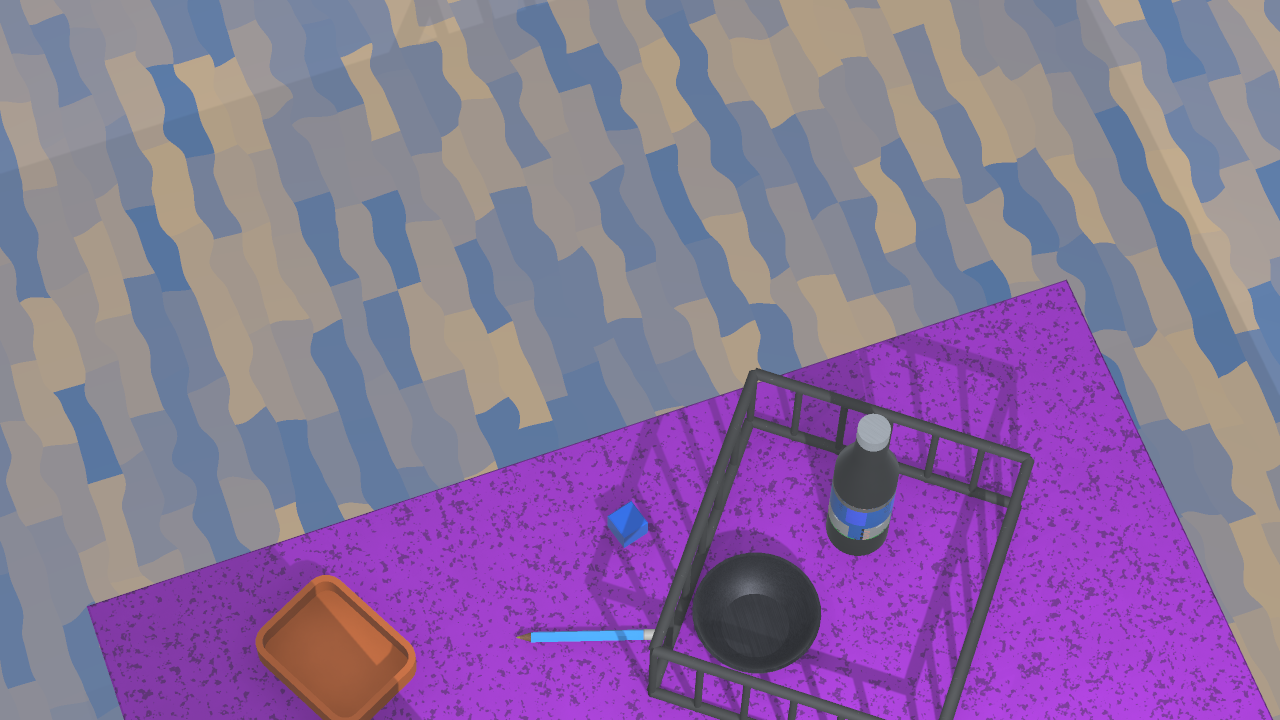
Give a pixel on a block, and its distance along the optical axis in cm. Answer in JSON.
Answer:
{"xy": [627, 524], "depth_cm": 344.0}

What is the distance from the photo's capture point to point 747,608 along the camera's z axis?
343.1cm

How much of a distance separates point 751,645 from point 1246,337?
1.173 meters

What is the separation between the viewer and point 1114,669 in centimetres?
341.3

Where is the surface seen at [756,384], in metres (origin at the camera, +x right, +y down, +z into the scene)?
(0.110, 0.023, 3.406)

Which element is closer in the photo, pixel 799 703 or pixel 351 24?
pixel 799 703

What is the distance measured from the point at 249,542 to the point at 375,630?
2.759 feet

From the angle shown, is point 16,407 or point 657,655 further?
point 16,407

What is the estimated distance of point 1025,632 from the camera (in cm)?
342.8

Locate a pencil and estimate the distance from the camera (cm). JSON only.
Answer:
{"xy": [588, 635], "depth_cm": 341.1}

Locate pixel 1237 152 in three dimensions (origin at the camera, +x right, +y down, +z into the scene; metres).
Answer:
(0.739, -0.257, 4.469)

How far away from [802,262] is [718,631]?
105.6 centimetres

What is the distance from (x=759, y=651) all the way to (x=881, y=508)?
0.183 m

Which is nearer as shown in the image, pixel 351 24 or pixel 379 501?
pixel 379 501

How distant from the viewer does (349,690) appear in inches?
133.52

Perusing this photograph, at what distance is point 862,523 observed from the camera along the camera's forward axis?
11.109 ft

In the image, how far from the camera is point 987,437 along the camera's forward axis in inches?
138.34

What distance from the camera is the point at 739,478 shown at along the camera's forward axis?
3492mm

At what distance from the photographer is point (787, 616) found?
3427 mm
